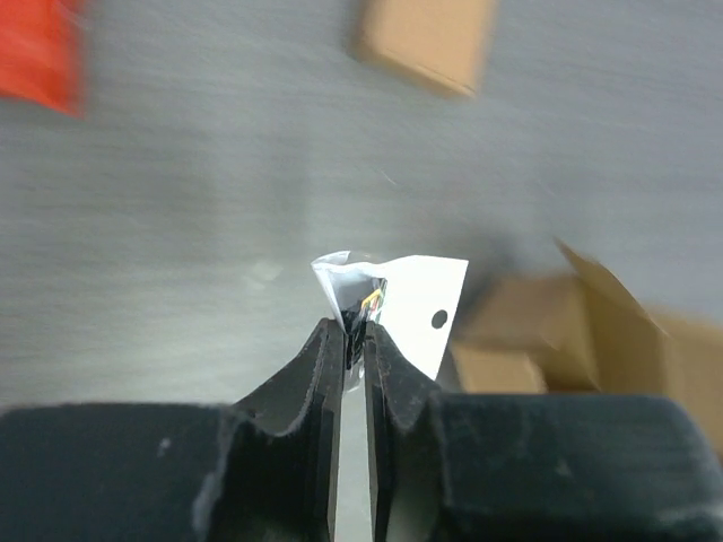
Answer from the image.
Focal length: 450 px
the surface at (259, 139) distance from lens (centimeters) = 28
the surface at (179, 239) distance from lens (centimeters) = 27
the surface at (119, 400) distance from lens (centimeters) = 26
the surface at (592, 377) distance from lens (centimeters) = 32
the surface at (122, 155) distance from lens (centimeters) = 25
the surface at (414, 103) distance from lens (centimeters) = 32
